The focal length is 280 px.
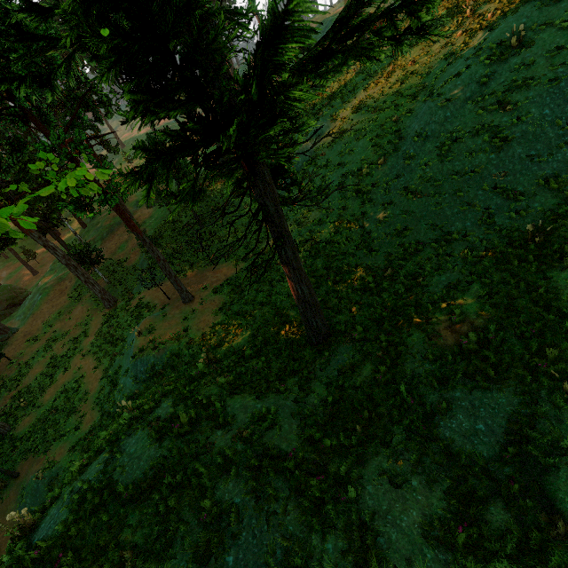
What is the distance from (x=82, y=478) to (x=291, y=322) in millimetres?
9342

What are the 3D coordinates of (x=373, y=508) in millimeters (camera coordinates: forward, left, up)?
(5406, -1698, -4266)

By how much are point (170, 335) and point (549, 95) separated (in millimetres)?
21671

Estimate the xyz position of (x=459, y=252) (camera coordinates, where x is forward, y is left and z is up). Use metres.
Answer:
(11.07, -6.83, 1.23)

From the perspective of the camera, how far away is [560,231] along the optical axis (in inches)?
361

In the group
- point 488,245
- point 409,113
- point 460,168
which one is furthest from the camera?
point 409,113

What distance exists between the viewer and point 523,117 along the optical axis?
11195 millimetres

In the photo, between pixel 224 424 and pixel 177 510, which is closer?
pixel 177 510

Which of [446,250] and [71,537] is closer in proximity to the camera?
[71,537]

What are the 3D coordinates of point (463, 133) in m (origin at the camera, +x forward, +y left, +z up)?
(12.90, -8.16, 6.83)

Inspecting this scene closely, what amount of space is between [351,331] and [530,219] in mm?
7433

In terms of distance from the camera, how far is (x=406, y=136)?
1600cm

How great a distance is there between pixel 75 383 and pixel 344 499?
2364 centimetres

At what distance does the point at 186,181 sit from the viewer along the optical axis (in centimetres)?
548

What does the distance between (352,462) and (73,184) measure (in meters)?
7.48

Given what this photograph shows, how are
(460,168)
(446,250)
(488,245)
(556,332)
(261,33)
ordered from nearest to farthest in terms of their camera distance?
1. (261,33)
2. (556,332)
3. (488,245)
4. (446,250)
5. (460,168)

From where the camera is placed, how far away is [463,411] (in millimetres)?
6883

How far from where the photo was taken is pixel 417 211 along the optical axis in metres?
13.3

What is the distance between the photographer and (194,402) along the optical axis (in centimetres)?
946

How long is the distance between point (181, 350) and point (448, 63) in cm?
2253

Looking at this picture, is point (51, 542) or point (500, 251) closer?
point (51, 542)

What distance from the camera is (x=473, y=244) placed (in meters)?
10.8

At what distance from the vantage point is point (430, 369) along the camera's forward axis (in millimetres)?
8312
